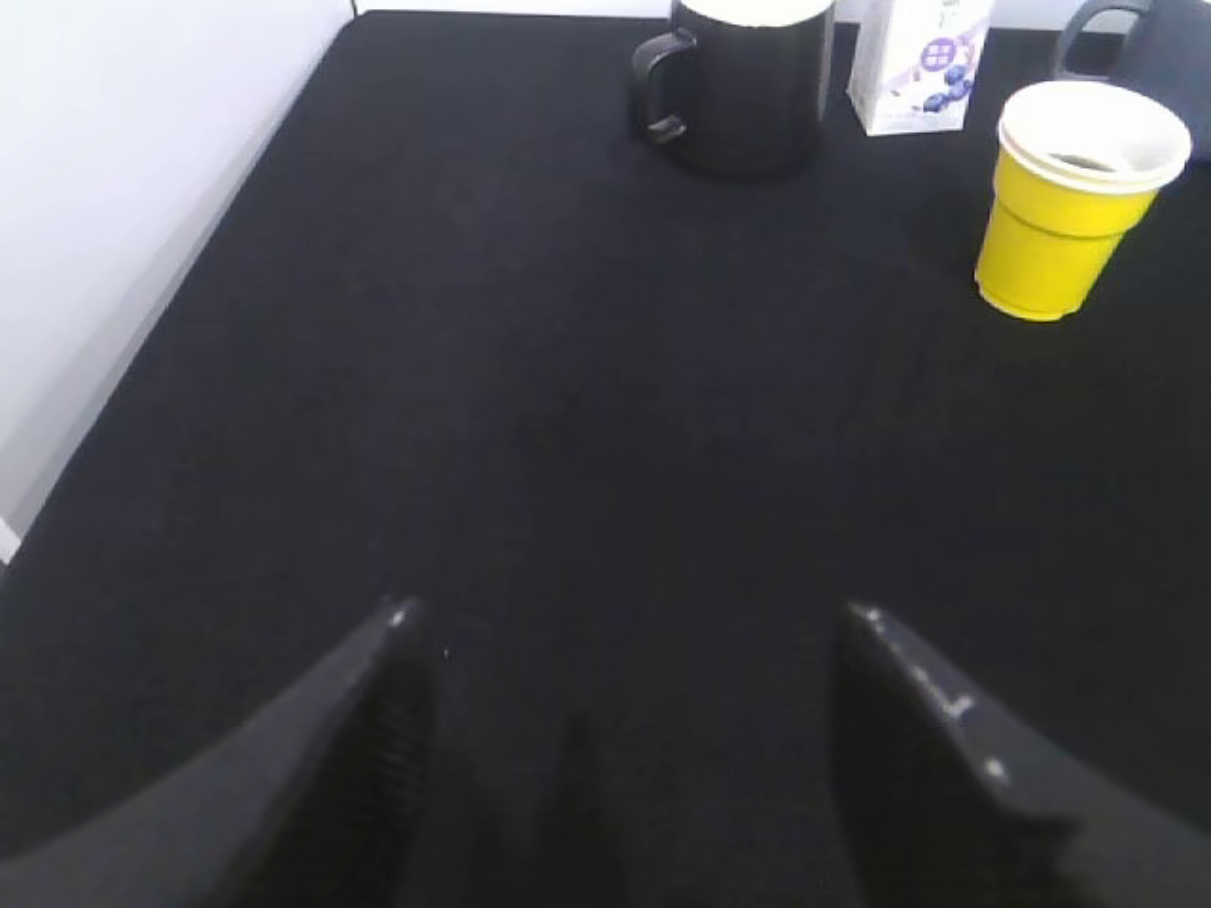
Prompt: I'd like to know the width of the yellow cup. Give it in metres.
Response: About 0.064 m

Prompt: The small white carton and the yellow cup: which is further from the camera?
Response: The small white carton

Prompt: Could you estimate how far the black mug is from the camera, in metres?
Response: About 0.468 m

